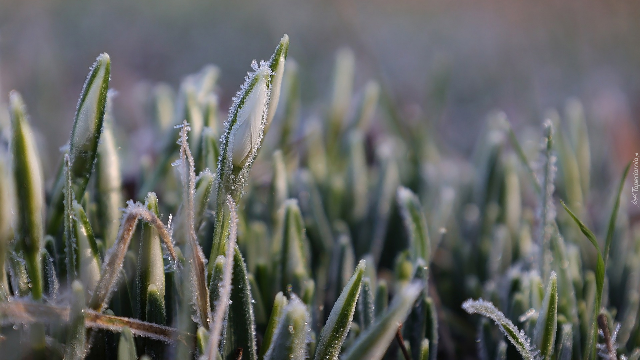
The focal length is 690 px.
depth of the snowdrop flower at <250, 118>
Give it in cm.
approx. 14.9 cm

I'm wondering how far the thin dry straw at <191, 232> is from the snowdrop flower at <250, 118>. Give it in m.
approx. 0.027 m

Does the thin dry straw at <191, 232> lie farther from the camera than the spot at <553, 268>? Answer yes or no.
no

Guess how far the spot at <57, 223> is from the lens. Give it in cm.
approx. 17.9 cm

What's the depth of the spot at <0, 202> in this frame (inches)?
approx. 5.6 in

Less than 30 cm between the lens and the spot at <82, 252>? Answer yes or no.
yes

